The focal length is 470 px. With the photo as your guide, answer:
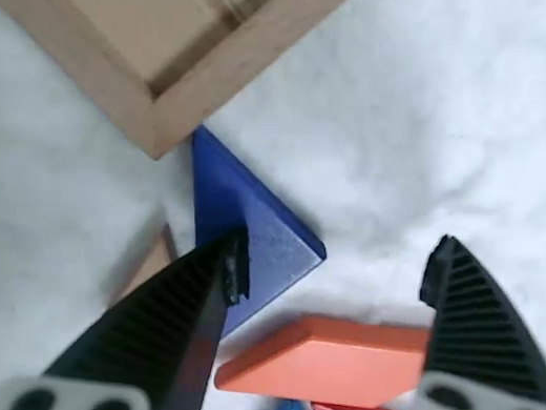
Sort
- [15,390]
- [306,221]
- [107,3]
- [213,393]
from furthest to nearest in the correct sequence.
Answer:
[213,393], [306,221], [107,3], [15,390]

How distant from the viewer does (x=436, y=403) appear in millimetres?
74

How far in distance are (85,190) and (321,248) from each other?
0.062m

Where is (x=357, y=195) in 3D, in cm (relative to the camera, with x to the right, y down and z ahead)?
(2.1, -0.3, 11.8)

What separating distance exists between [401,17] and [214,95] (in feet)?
0.144

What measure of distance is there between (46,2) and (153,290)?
0.063 meters

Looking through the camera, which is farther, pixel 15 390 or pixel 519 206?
pixel 519 206

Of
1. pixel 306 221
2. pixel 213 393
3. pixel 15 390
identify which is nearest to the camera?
pixel 15 390

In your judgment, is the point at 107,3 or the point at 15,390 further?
the point at 107,3

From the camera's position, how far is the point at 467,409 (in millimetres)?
73

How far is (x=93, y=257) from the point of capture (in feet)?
0.418

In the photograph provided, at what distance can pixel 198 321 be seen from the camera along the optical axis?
98mm

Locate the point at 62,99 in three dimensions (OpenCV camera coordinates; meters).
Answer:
(-0.049, -0.025, 0.111)

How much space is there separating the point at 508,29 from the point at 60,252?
0.122 m

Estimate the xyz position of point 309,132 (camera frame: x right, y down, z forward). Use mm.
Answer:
(9, -17, 112)

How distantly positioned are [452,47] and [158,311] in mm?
85

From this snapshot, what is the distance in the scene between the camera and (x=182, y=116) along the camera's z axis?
4.16 inches

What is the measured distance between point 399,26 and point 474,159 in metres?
0.037

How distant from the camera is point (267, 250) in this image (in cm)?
12.1

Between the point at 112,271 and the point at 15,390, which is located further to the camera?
the point at 112,271

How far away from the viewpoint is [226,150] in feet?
0.375

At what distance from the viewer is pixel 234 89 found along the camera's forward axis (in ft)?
0.338

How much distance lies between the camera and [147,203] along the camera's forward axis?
4.78 inches
